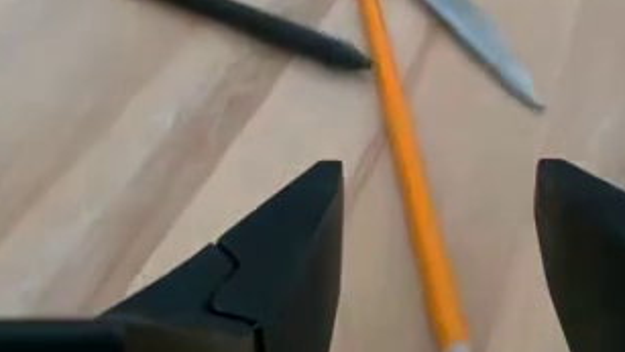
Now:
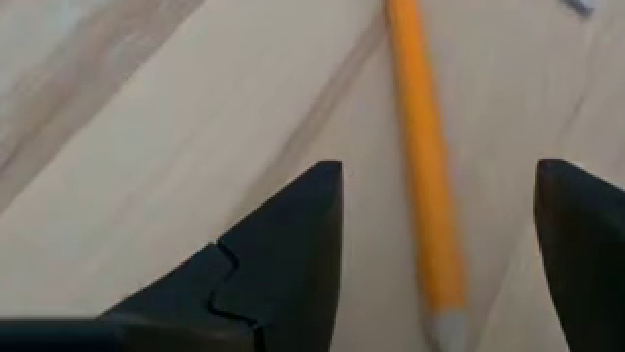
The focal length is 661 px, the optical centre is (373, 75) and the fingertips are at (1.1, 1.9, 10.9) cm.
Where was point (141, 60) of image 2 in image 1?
[200, 182]
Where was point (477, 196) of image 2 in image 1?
[469, 259]
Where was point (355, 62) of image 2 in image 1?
[366, 166]
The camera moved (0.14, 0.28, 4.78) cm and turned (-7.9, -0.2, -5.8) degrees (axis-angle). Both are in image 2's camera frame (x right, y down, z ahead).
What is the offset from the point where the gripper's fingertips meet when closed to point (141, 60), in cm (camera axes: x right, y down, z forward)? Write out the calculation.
In image 1: (200, 182)
Lens distortion: small
With the camera's turn undone = (200, 182) rotated by (7.9, 0.2, 5.8) degrees = (199, 72)
Disparity in x = 199 - 141 = 58 px
Pixels from centre = 199 - 373 = -174 px
Depth = (focal length * move right - pixels from centre * move ahead) / disparity = (661 * 0.14 - (-174) * 4.78) / 58 = (92.54 - (-831.72)) / 58 = 924.26 / 58 = 15.9 cm
Right of the camera = (x - centre x) * depth / focal length = (141 - 373) * 15.9 / 661 = -5.6 cm
Down from the camera = (y - centre y) * depth / focal length = (60 - 75) * 15.9 / 661 = -0.4 cm
From the fingertips = (right, down, depth) - fingertips = (-5.6, -0.4, 15.9) - (1.1, 1.9, 10.9) = (-6.7, -2.3, 5.0) cm
Is that point where the fingertips would close? no
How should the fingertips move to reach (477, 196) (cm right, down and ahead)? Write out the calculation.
In image 1: (469, 259)
Lens distortion: small
With the camera's turn undone = (469, 259) rotated by (7.9, 0.2, 5.8) degrees = (455, 173)
Disparity in y = 173 - 196 = -23 px
Pixels from centre = 173 - 75 = 98 px
Depth = (focal length * move down - pixels from centre * move ahead) / disparity = (661 * 0.28 - 98 * 4.78) / (-23) = (185.08 - 468.44) / (-23) = -283.36 / (-23) = 12.3 cm
Right of the camera = (x - centre x) * depth / focal length = (477 - 373) * 12.3 / 661 = 1.9 cm
Down from the camera = (y - centre y) * depth / focal length = (196 - 75) * 12.3 / 661 = 2.3 cm
From the fingertips = (right, down, depth) - fingertips = (1.9, 2.3, 12.3) - (1.1, 1.9, 10.9) = (0.8, 0.4, 1.4) cm
Is that point where the fingertips would close? maybe
